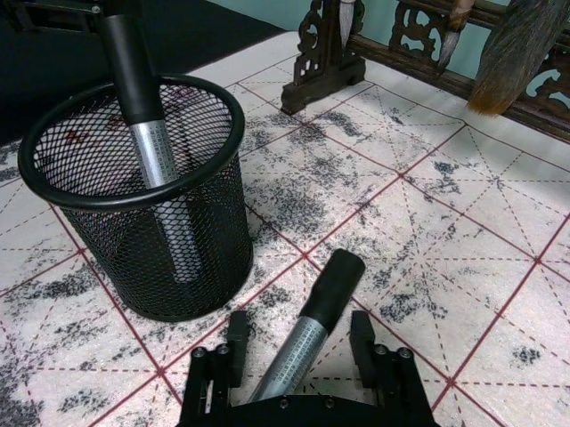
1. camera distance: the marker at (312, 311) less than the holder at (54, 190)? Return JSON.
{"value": false}
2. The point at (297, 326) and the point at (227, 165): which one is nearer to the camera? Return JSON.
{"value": "point at (227, 165)"}
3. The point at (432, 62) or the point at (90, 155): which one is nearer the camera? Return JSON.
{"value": "point at (90, 155)"}
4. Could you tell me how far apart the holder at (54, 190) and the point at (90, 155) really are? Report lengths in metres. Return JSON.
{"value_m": 0.069}
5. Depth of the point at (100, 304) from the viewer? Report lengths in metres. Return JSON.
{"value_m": 0.193}
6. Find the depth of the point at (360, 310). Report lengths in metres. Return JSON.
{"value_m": 0.190}
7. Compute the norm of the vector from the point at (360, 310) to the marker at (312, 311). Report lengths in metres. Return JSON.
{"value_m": 0.033}
